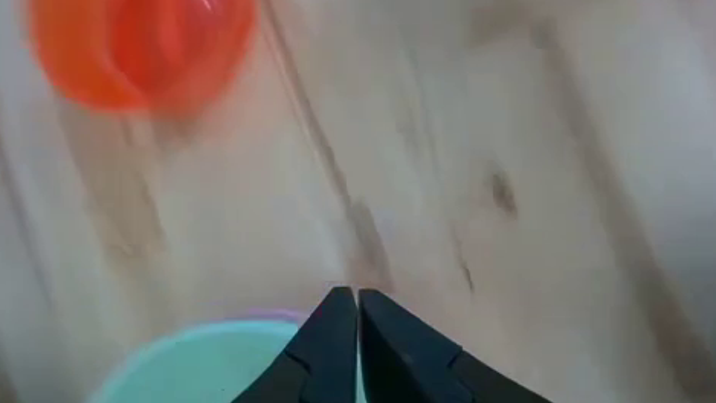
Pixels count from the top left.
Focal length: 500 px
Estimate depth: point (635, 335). That's 0.22 meters.
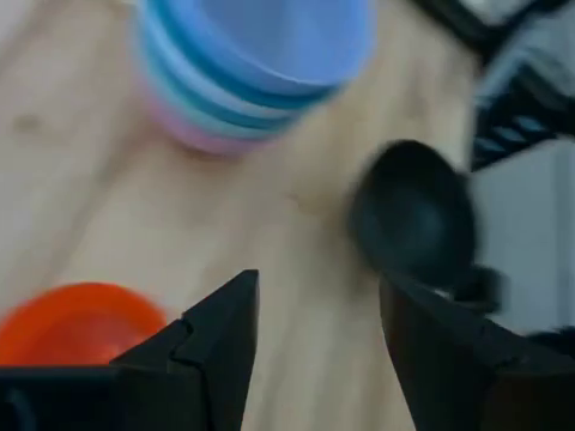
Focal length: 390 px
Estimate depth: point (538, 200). That's 2.11 meters.
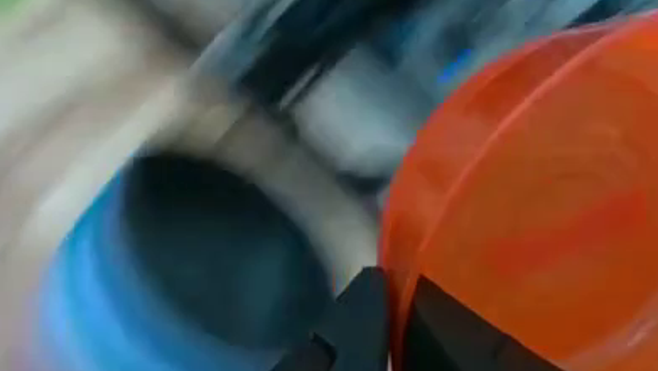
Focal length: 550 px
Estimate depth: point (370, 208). That's 0.72 meters.
